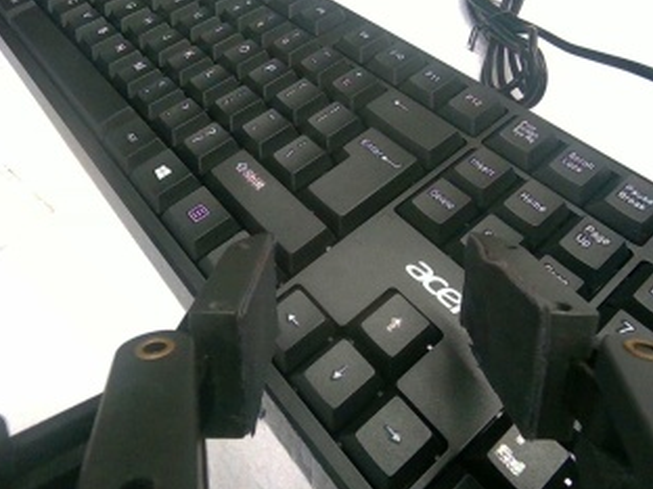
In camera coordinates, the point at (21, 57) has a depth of 211 mm.
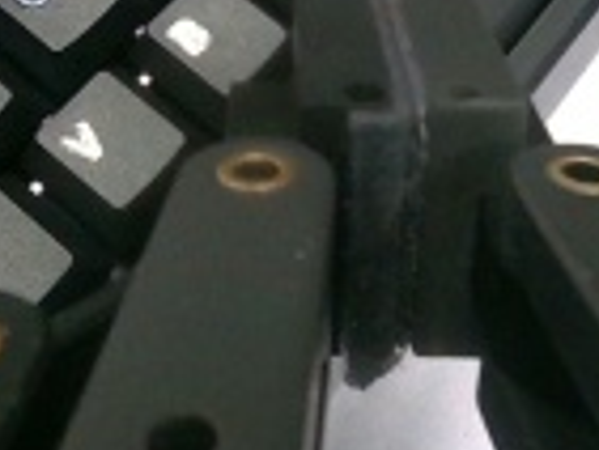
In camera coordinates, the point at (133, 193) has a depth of 108 mm.
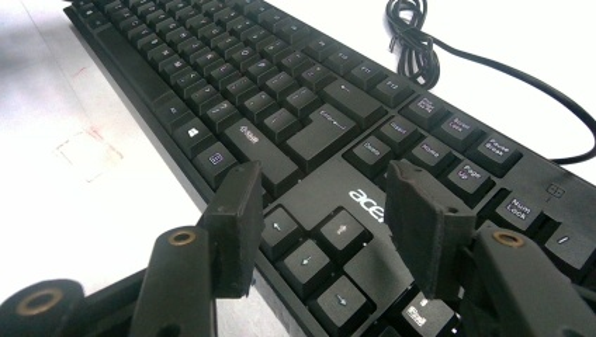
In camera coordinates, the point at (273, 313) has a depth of 126 mm.
